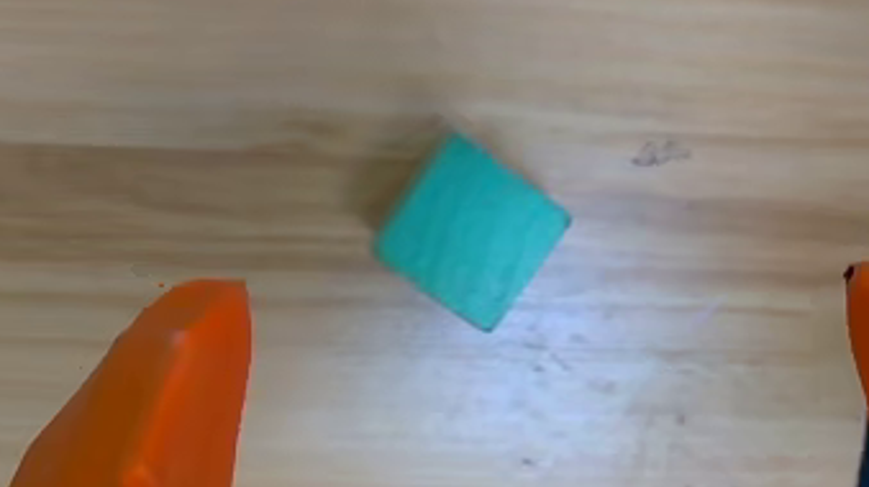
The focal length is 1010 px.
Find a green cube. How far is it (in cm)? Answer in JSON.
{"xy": [472, 231], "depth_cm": 27.3}
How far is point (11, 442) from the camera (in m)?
0.308
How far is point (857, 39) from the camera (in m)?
0.315
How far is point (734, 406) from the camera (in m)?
0.331
